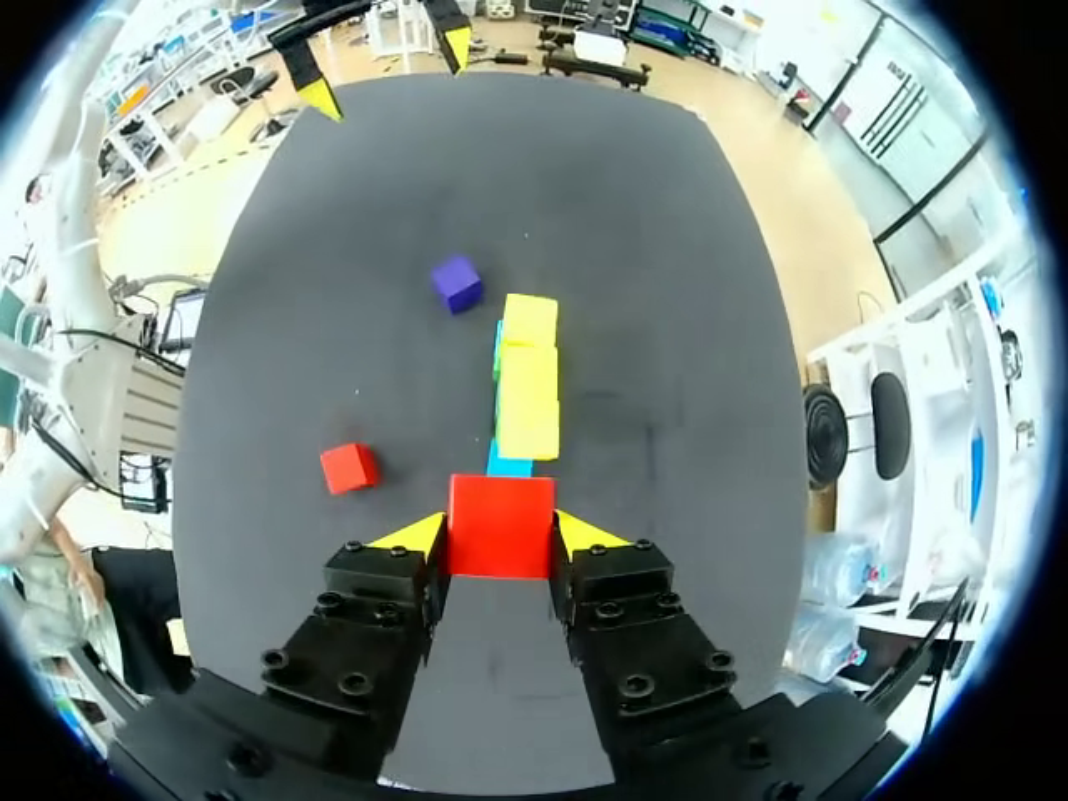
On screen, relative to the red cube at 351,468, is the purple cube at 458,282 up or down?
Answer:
Up.
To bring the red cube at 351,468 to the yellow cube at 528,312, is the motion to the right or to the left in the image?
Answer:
Right.
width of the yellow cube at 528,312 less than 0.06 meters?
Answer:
Yes.
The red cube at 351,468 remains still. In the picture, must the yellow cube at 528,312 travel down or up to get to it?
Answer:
Down.
